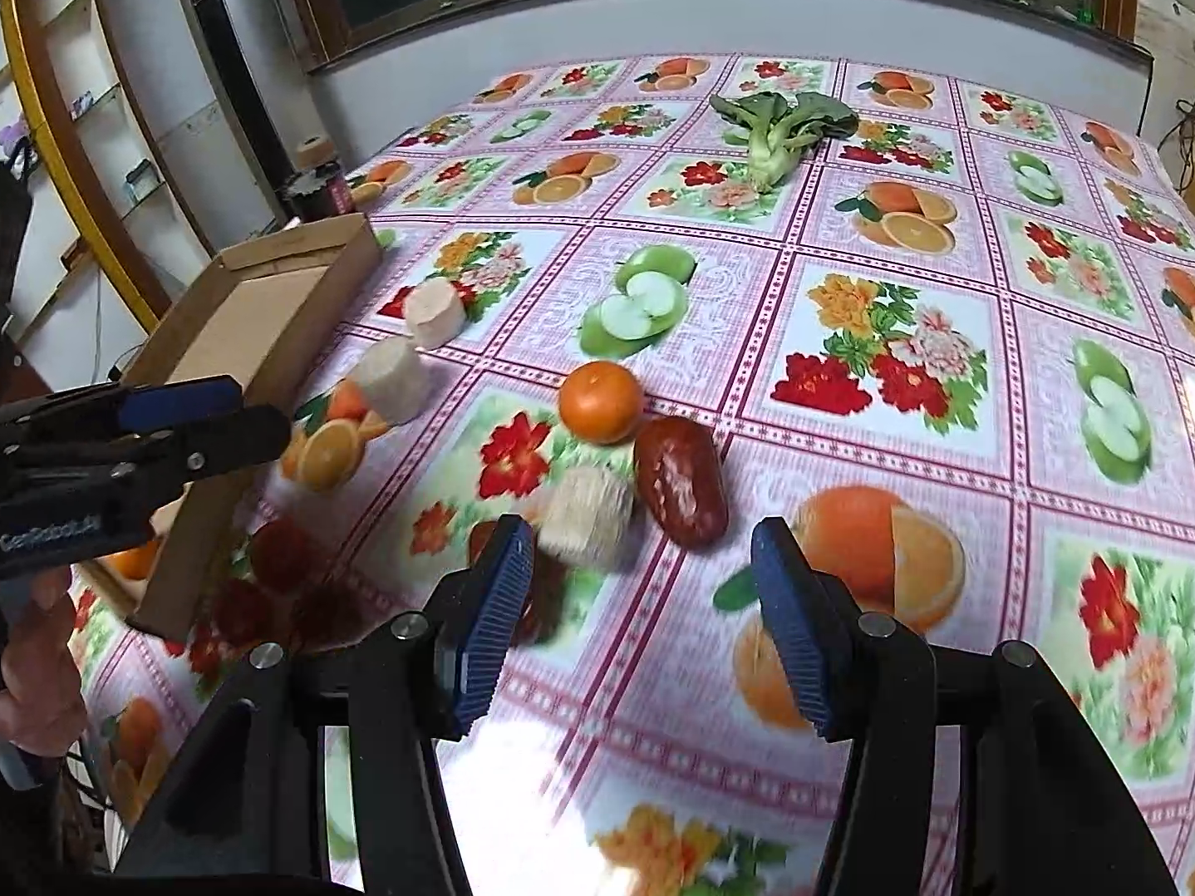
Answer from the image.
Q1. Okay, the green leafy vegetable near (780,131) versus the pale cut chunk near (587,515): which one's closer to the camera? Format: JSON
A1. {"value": "pale cut chunk"}

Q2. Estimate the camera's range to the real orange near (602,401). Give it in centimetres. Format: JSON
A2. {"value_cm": 19.0}

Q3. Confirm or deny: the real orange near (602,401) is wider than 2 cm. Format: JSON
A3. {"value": true}

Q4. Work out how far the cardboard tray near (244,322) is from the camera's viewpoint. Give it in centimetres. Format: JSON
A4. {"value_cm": 31.8}

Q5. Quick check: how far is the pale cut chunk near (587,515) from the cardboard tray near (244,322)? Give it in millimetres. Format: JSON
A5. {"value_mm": 353}

